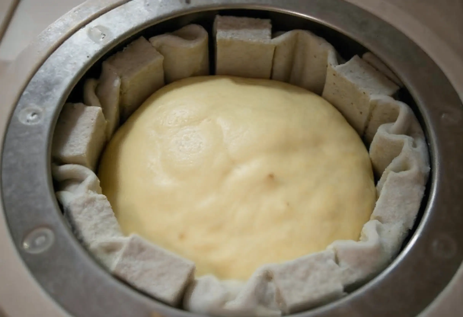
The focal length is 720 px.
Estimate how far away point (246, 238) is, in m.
0.37
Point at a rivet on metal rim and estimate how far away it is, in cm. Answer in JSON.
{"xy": [38, 240], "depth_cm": 33.2}
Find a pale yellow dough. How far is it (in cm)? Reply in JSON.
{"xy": [238, 174], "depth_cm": 38.4}
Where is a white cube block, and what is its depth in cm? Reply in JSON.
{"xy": [153, 270], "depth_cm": 32.7}
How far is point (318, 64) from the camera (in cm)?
42.6
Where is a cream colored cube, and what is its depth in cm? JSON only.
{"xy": [137, 74], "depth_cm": 40.8}
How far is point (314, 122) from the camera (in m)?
0.41
